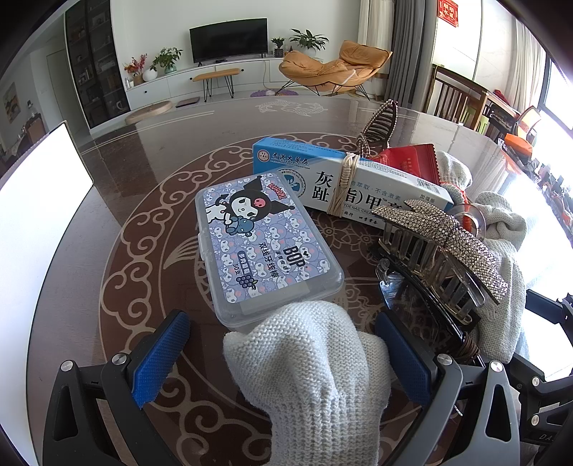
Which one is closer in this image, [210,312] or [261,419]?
[261,419]

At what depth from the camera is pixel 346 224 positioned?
16.1 cm

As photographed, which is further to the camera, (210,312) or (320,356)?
(210,312)

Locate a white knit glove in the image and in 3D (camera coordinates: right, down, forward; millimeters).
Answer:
(308,373), at (10, 44, 68)

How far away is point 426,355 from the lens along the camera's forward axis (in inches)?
2.71

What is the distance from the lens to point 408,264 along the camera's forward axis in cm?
11.5

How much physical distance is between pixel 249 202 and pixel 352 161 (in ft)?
0.24

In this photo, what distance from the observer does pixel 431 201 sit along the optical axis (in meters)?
0.12

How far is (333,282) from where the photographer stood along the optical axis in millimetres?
105

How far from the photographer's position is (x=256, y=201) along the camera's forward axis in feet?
0.47

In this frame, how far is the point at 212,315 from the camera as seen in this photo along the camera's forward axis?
0.12 meters

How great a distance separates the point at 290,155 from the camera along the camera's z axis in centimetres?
14.9

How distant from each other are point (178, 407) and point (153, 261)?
10.2cm

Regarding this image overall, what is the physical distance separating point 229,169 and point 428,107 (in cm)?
269.7

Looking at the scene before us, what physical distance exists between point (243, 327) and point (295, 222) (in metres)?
0.07

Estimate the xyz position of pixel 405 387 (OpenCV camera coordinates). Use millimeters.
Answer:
(54, 60, 70)

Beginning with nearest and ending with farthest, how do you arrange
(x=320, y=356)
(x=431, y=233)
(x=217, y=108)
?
(x=320, y=356)
(x=431, y=233)
(x=217, y=108)

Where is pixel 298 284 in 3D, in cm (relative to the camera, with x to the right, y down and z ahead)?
(0.9, 1.7, 10.6)
